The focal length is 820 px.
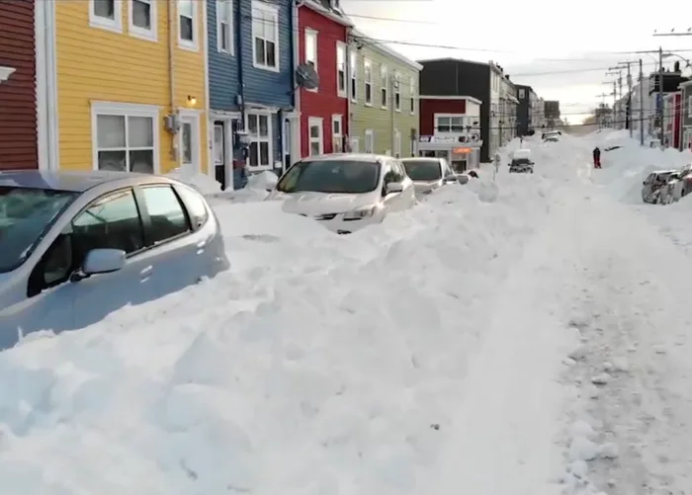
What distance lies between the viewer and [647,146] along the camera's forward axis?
249 feet

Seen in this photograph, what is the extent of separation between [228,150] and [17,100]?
824cm

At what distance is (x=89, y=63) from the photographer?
14883mm

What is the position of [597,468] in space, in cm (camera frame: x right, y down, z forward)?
(139, 122, 453)

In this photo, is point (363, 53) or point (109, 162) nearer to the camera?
point (109, 162)

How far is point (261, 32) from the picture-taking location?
22969mm

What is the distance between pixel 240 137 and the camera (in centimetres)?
2134

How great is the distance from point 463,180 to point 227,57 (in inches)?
267

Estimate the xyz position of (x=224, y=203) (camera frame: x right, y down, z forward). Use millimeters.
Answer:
(-1974, -725, 13398)

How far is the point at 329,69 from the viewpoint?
28.4 meters

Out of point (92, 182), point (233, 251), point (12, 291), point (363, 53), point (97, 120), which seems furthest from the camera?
point (363, 53)

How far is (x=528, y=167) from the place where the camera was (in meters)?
50.9

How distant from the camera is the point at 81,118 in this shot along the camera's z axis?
1472 cm

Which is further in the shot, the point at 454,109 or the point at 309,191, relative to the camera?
the point at 454,109

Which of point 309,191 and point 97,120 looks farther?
point 97,120

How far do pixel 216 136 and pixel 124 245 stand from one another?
51.5 ft

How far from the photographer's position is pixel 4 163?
42.9 feet

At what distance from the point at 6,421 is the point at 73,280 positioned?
4.21 feet

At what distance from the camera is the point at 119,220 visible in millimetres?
5574

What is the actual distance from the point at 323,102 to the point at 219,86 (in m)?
7.99

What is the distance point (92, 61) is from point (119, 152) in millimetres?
1910

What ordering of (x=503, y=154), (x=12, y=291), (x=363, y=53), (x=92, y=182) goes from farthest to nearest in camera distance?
(x=503, y=154), (x=363, y=53), (x=92, y=182), (x=12, y=291)

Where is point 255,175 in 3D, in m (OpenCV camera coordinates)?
(-2.49, -1.98, 22.59)
